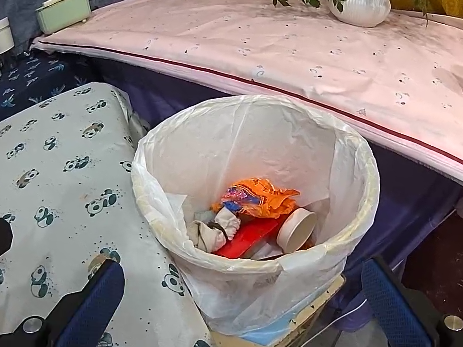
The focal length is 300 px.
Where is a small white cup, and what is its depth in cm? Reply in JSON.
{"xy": [297, 228], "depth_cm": 39.4}
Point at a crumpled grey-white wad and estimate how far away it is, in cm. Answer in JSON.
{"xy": [211, 232], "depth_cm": 36.7}
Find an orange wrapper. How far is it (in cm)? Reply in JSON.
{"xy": [266, 199], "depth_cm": 40.3}
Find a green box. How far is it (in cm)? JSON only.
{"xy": [61, 11], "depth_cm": 72.3}
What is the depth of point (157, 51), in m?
0.469
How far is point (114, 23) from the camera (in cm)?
72.6
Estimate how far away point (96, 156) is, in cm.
33.2
